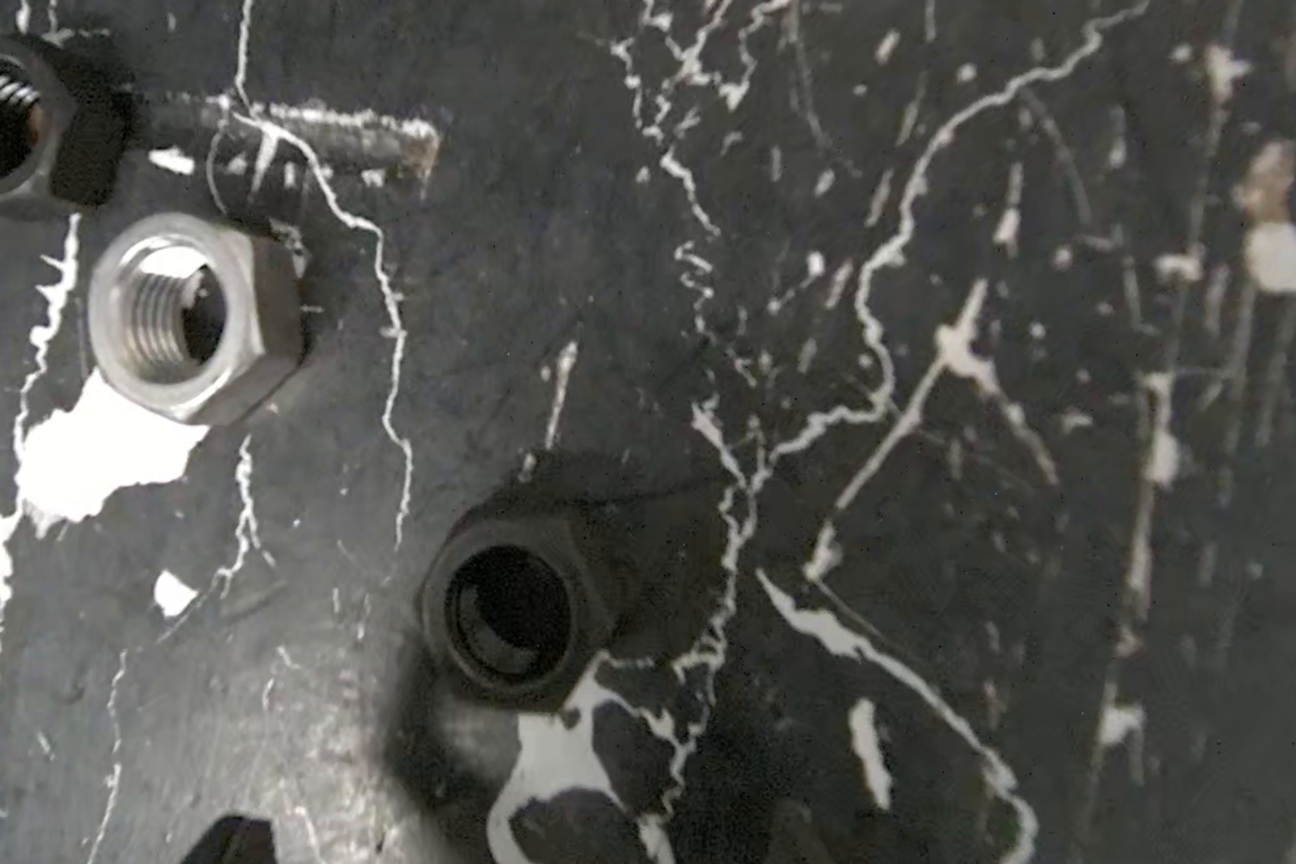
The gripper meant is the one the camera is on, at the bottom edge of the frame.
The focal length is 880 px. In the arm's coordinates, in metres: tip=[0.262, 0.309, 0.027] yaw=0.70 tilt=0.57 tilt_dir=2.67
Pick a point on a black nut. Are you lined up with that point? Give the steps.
Black nut: at (516, 601)
Where the gripper would land: (557, 807)
Error right in the picture ≈ -0.005 m
Error up in the picture ≈ 0.024 m
Picture right, in the arm's axes = (cos(yaw), sin(yaw)) = (cos(0.70), sin(0.70)) = (0.765, 0.644)
Picture up, in the arm's axes = (-sin(yaw), cos(yaw)) = (-0.644, 0.765)
Move = error right · picture right + error up · picture up = -0.005 · (0.765, 0.644) + 0.024 · (-0.644, 0.765) = (-0.019, 0.015) m
New position = tip + move = (0.262, 0.309) + (-0.019, 0.015) = (0.243, 0.324) m
Distance to move = √((-0.019)² + 0.015²) = 0.024 m
Lined up (within 0.02 m)? 0.024 ≥ 0.02, so no
